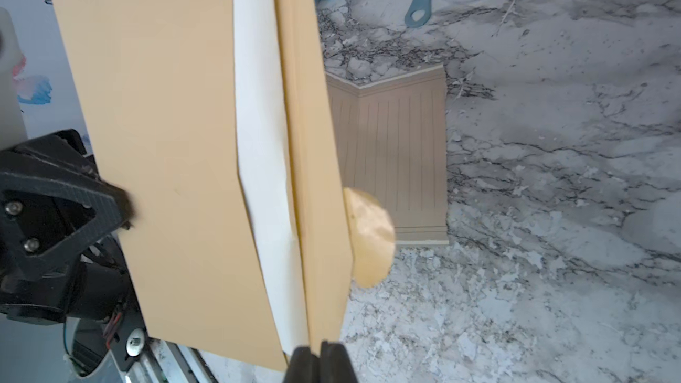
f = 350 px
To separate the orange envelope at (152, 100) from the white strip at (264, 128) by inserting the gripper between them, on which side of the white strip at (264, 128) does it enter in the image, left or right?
left

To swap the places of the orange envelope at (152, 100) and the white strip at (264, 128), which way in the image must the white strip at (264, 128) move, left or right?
left

